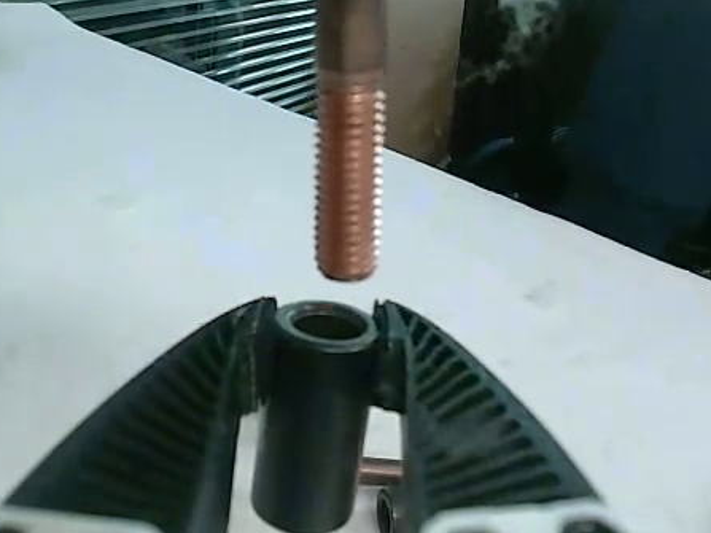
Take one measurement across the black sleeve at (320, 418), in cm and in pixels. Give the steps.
True span ~ 1.8 cm
Edge pixels: (265, 417), (367, 420)
Span in the image = sqrt((367 - 265)**2 + (420 - 417)**2) = 102 px
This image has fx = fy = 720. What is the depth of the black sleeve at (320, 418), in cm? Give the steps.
Distance from the camera = focal length * true span / span in the image = 720 * 1.8 / 102 = 12.7 cm
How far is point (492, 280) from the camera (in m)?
0.408
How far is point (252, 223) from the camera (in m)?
0.423
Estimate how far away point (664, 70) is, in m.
0.478
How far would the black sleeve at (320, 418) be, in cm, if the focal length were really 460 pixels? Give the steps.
Distance from the camera = focal length * true span / span in the image = 460 * 1.8 / 102 = 8.1 cm
